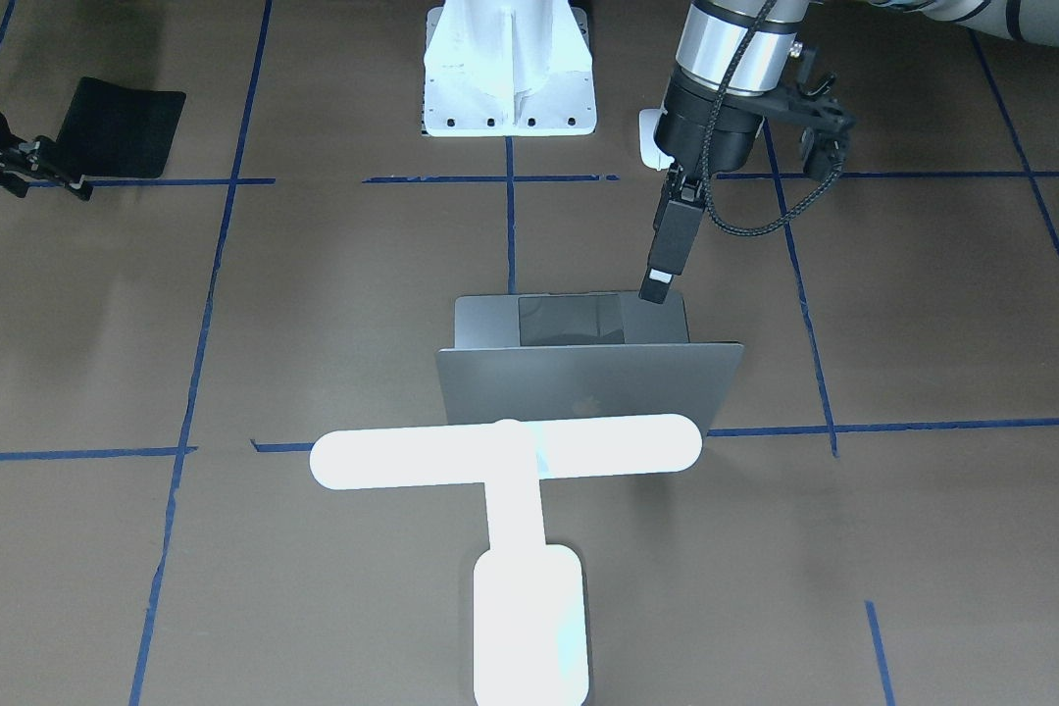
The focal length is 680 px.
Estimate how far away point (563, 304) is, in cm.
90.4
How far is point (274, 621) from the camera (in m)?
0.74
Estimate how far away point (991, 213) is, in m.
1.01
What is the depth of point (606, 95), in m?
1.07
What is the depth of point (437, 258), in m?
0.94
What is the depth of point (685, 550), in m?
0.79
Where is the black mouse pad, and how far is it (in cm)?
(109, 129), 99.7 cm
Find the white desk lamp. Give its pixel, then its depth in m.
(529, 640), 0.424 m
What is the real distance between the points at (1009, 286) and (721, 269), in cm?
41.5
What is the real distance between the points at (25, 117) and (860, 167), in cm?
126.0
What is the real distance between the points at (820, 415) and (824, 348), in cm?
9.6
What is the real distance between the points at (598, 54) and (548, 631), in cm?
95.8
